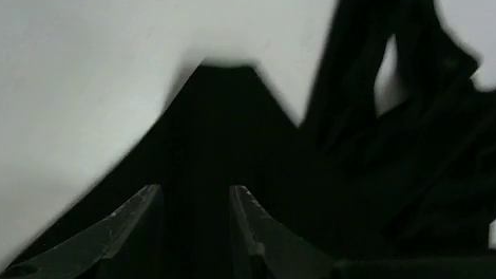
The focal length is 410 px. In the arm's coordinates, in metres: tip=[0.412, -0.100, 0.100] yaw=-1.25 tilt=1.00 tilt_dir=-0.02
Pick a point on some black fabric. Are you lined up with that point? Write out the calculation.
Black fabric: at (409, 181)
Where the gripper would land if it went straight down: (125, 185)
Error right in the image ≈ 0.224 m
Error up in the image ≈ -0.003 m
Image right, in the arm's axes = (cos(yaw), sin(yaw)) = (cos(-1.25), sin(-1.25)) = (0.315, -0.949)
Image up, in the arm's axes = (-sin(yaw), cos(yaw)) = (0.949, 0.315)
Move = error right × image right + error up × image up = 0.224 × (0.315, -0.949) + (-0.003) × (0.949, 0.315) = (0.068, -0.214) m
Goal = tip + move = (0.412, -0.100) + (0.068, -0.214) = (0.480, -0.314) m
Distance to move = √(0.068² + (-0.214)²) = 0.225 m
Lined up (within 0.02 m)? 0.225 ≥ 0.02, so no
